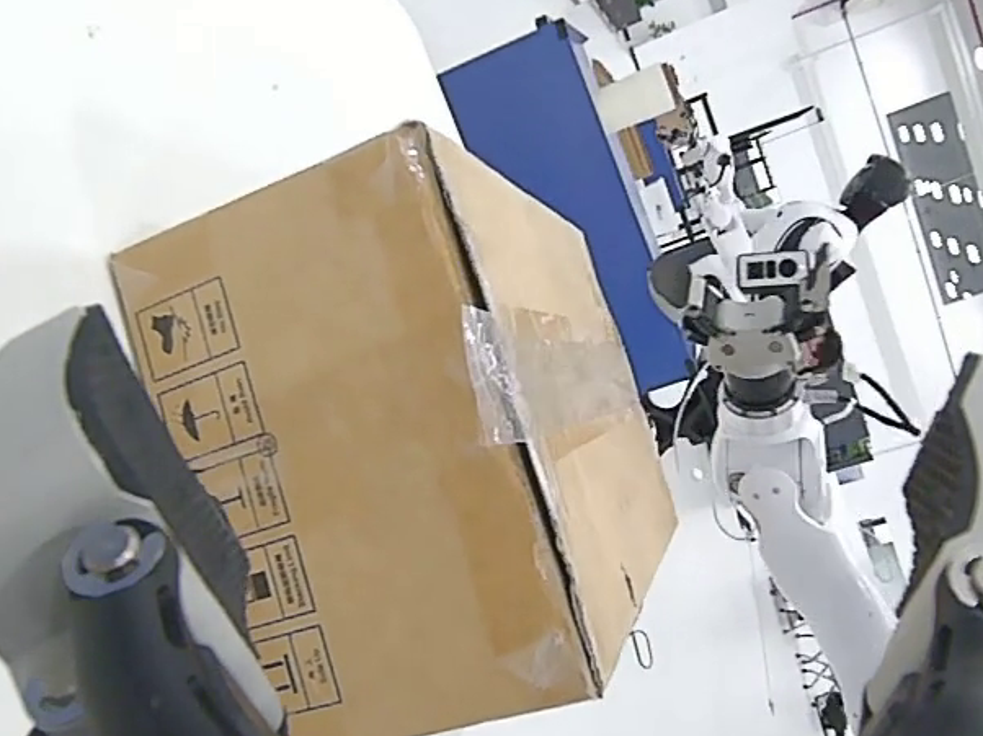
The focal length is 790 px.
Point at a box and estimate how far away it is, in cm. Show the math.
Pixel: (379, 351)
Edge pixels: (306, 171), (528, 710)
Size in pixels = sqrt((528 - 306)**2 + (710 - 171)**2) = 583 px
Physical size ~ 23.4 cm
Distance = focal length * physical size / size in pixels = 790 * 23.4 / 583 = 31.7 cm
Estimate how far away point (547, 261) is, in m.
0.448
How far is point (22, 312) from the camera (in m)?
0.297
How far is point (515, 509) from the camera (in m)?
0.304
